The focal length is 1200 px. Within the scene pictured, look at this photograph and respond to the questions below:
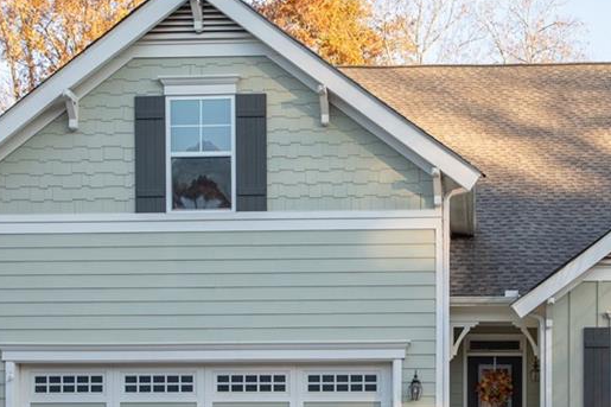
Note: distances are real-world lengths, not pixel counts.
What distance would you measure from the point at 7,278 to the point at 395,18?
21055 millimetres

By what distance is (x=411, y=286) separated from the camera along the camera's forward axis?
14403 mm

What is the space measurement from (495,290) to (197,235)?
4.15m

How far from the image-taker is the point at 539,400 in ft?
56.7

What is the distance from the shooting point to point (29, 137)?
1501cm

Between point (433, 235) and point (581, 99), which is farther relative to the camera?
point (581, 99)

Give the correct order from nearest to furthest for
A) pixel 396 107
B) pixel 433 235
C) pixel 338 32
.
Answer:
pixel 433 235 < pixel 396 107 < pixel 338 32

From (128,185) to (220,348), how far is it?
2272 mm

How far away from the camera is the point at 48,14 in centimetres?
3168

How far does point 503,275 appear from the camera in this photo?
53.5 ft

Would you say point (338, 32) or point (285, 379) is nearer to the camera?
point (285, 379)

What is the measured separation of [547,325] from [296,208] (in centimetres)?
369

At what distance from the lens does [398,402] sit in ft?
46.8

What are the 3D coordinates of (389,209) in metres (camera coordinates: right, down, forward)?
(1.02, 0.07, 14.53)

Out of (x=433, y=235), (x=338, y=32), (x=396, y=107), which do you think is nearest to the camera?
(x=433, y=235)

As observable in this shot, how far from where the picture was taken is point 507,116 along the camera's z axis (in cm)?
2060

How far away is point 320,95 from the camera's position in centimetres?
1445

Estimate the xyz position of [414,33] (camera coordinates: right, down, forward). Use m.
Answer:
(3.14, -4.87, 34.73)

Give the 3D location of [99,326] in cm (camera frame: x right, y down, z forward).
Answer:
(-250, 150, 1477)

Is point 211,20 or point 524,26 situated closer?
point 211,20

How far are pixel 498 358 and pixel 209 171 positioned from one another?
577cm

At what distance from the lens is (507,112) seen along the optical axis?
20774 mm

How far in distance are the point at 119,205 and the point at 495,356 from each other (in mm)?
6348
